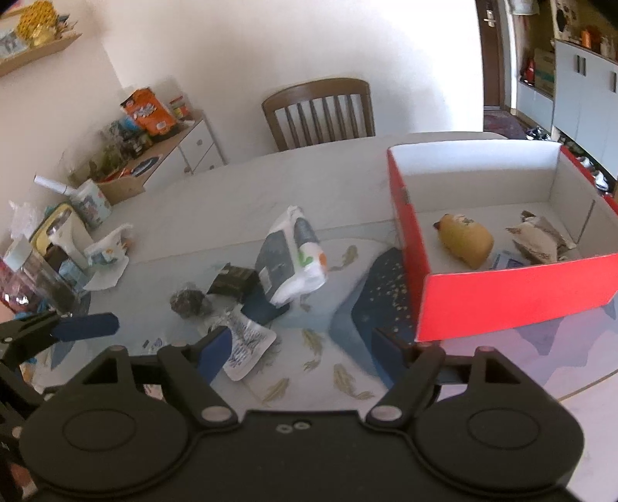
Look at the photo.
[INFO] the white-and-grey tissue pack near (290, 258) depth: 32.0 centimeters
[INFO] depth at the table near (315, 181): 51.4 centimeters
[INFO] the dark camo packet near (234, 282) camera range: 35.2 centimeters
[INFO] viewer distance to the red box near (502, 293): 19.3 centimeters
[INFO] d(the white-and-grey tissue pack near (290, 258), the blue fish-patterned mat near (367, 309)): 10.2 centimeters
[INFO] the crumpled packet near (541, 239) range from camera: 24.7 centimeters
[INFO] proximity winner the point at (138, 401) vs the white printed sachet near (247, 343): the point at (138, 401)
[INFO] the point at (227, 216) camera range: 51.5 centimeters
